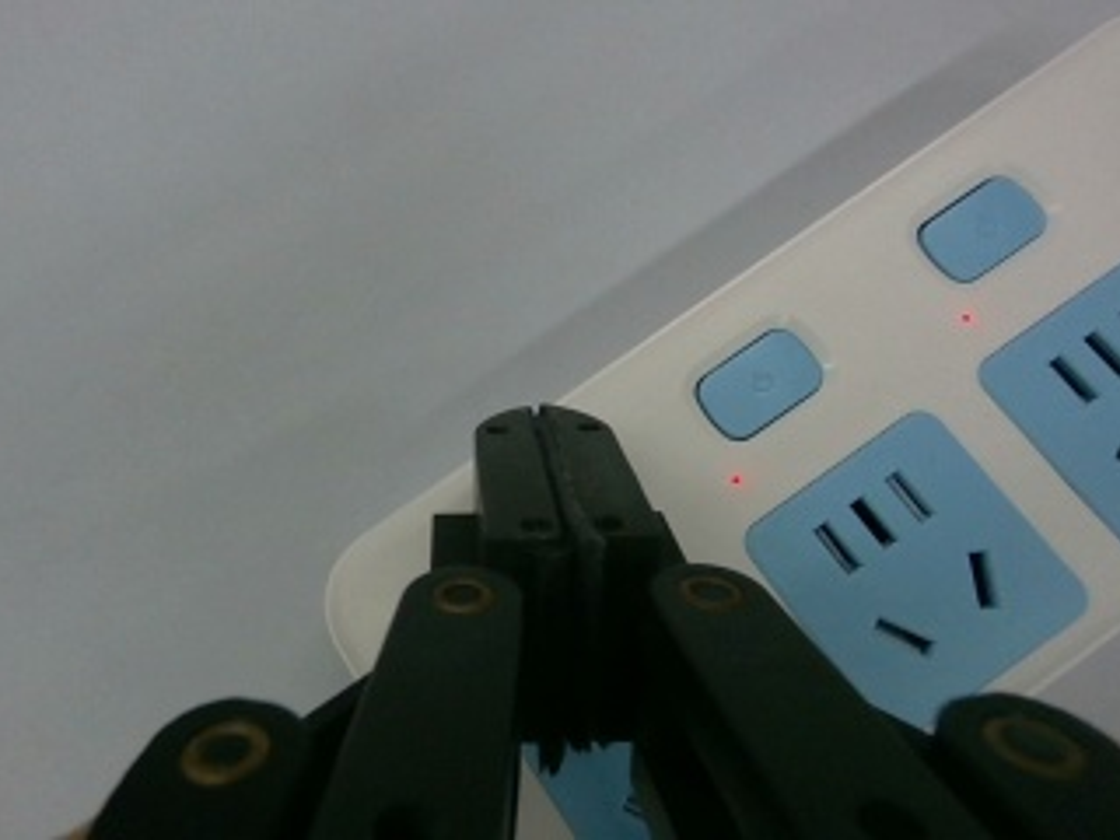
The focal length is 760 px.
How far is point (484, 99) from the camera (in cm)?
16.3
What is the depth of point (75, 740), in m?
0.143
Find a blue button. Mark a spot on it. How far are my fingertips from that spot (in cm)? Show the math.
Where the fingertips would meet: at (541, 470), depth ~ 11.4 cm
Blue button: at (985, 229), depth ~ 11.5 cm
Ahead = object depth - fingertip depth = 11.5 - 11.4 = 0.1 cm
Right of the fingertips ~ 6.8 cm
Down from the fingertips ~ -3.7 cm
Straight-line distance = sqrt(ahead**2 + right**2 + down**2) = sqrt(0.1**2 + 6.8**2 + (-3.7)**2) = 7.7 cm
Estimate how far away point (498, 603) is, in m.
0.070
